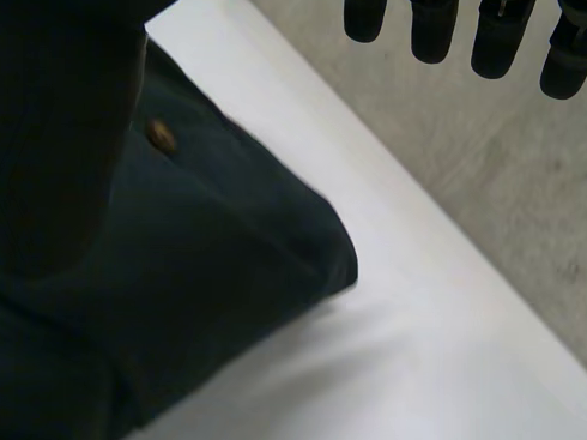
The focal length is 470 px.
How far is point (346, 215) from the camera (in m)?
0.448
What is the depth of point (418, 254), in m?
0.493
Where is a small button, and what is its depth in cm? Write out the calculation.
Location: (161, 137)
Edge pixels: (147, 123), (174, 150)
Apparent span = √((174 - 147)² + (150 - 123)²) = 38 px
Physical span ≈ 1.6 cm
Distance = focal length × physical span / apparent span = 470 × 1.6 / 38 = 19.8 cm
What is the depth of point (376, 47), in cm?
74.2
